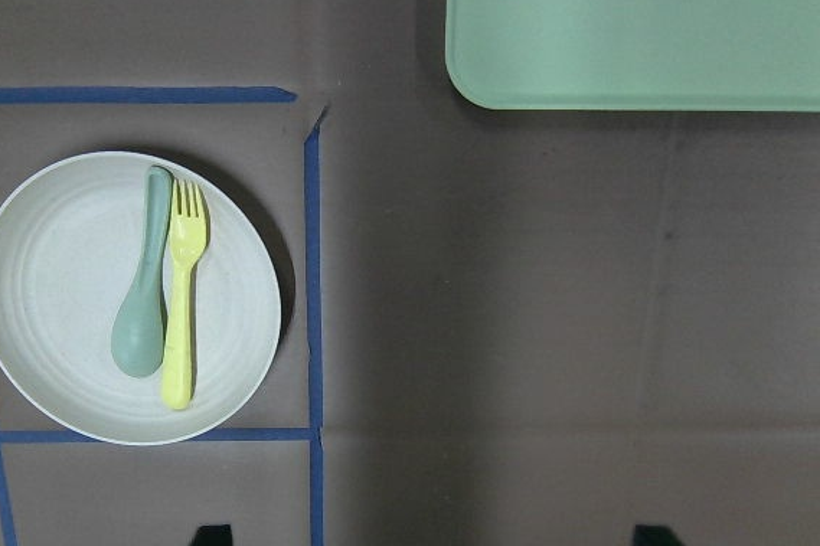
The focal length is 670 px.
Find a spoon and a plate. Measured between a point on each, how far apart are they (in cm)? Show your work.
Spoon: pixel (136, 347), depth ≈ 47.2 cm
Plate: pixel (62, 241), depth ≈ 46.3 cm
Offset across the image ≈ 8.8 cm
Depth offset = 47.2 − 46.3 = 0.9 cm
Straight-line distance = √(offset across the image² + depth offset²) = √(8.8² + 0.9²) = 8.8 cm
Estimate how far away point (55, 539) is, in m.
0.534
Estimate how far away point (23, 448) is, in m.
0.512
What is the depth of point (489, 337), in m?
0.488
